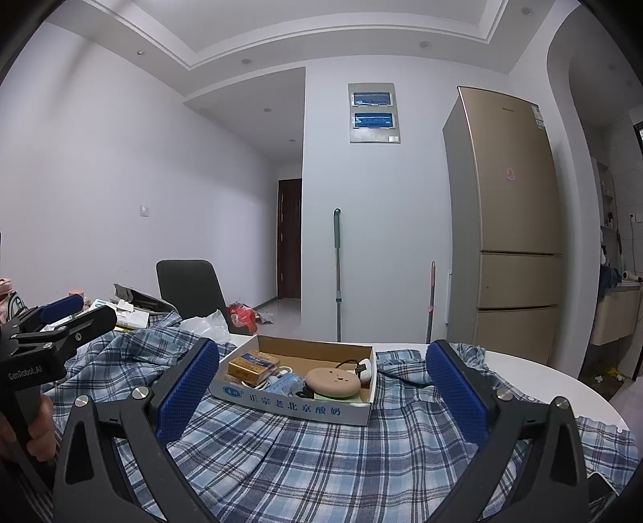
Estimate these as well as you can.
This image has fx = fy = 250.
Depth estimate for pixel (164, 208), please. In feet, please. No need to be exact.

6 ft.

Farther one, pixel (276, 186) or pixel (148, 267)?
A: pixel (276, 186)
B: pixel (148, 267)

A

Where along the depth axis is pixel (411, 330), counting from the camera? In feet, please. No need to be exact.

5 ft.

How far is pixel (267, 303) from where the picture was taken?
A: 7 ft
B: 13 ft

B

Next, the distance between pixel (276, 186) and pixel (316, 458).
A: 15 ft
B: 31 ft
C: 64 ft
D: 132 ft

A

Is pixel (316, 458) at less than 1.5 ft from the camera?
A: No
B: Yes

B

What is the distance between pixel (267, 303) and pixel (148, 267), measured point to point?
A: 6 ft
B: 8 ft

B

